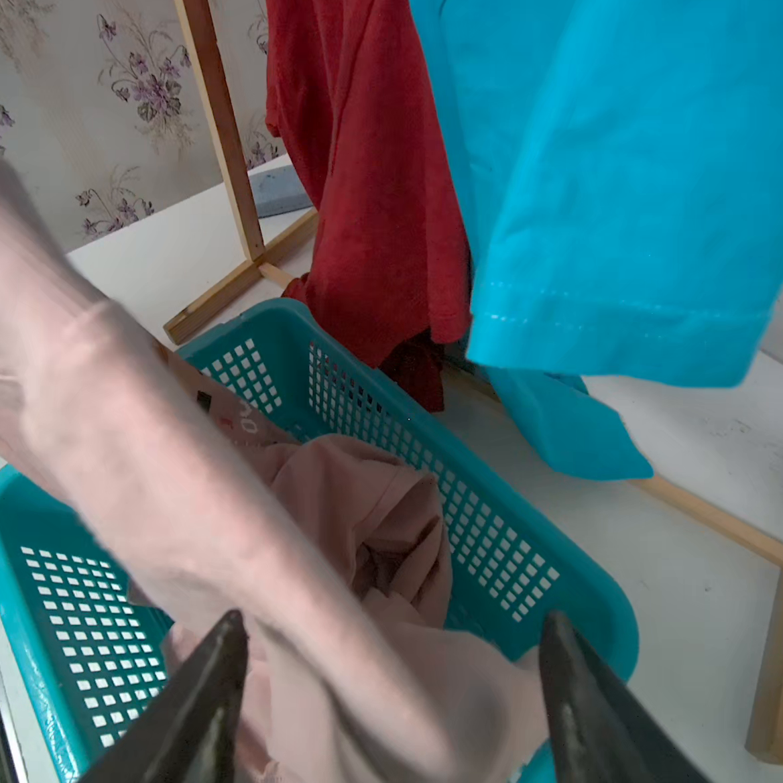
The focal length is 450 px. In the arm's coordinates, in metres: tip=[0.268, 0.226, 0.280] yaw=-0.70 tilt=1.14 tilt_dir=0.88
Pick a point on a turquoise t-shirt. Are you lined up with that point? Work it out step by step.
Turquoise t-shirt: pixel (648, 110)
Going straight down, the gripper lands at: (395, 724)
Error right in the image ≈ 0.046 m
Error up in the image ≈ 0.068 m
Image right, in the arm's axes = (cos(yaw), sin(yaw)) = (cos(-0.70), sin(-0.70)) = (0.765, -0.644)
Image up, in the arm's axes = (-sin(yaw), cos(yaw)) = (0.644, 0.765)
Move = error right * image right + error up * image up = 0.046 * (0.765, -0.644) + 0.068 * (0.644, 0.765) = (0.079, 0.022) m
Target = tip + move = (0.268, 0.226) + (0.079, 0.022) = (0.347, 0.248) m
Distance to move = sqrt(0.079^2 + 0.022^2) = 0.082 m
Lined up (within 0.02 m)? 0.082 >= 0.02, so no
